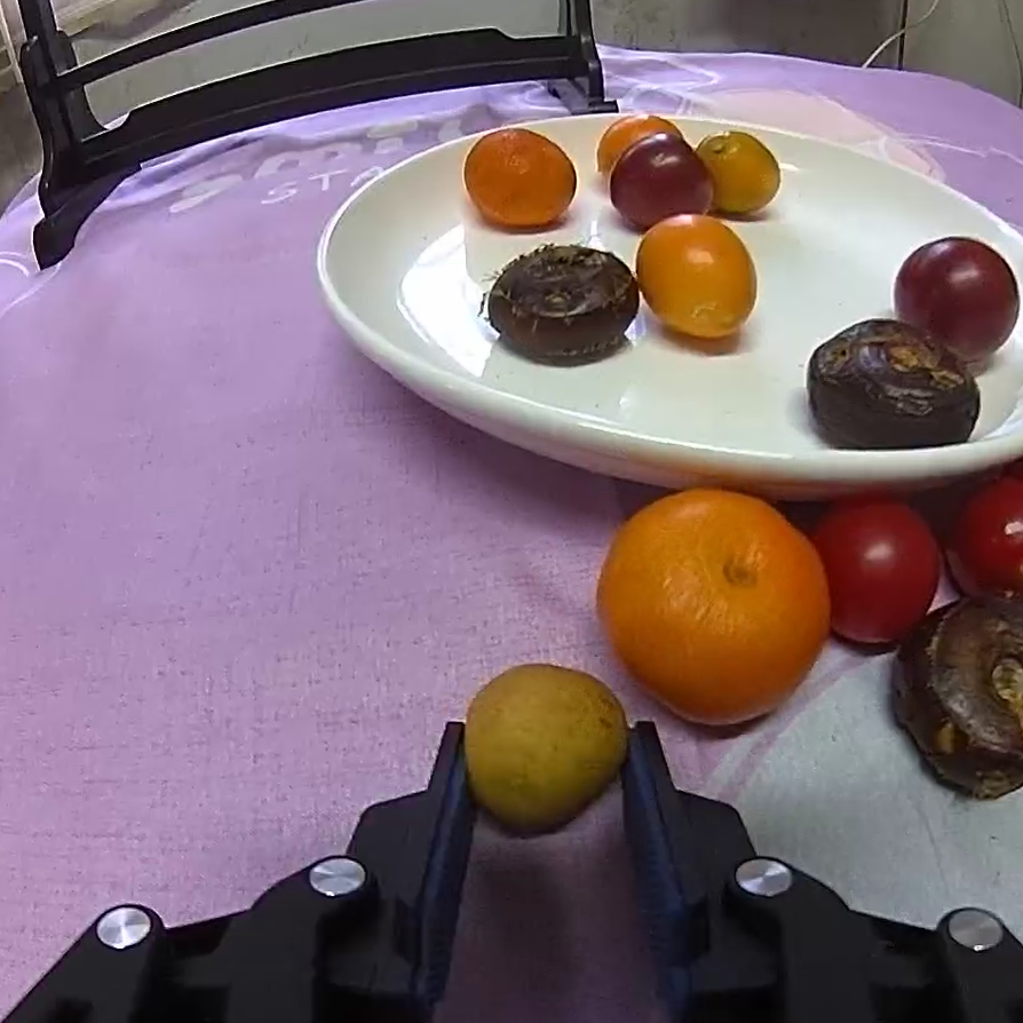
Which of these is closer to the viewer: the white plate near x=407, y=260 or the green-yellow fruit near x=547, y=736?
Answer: green-yellow fruit
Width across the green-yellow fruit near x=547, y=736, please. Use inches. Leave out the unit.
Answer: 1.1
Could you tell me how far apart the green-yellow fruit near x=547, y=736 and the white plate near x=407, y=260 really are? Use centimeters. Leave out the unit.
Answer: 18.8
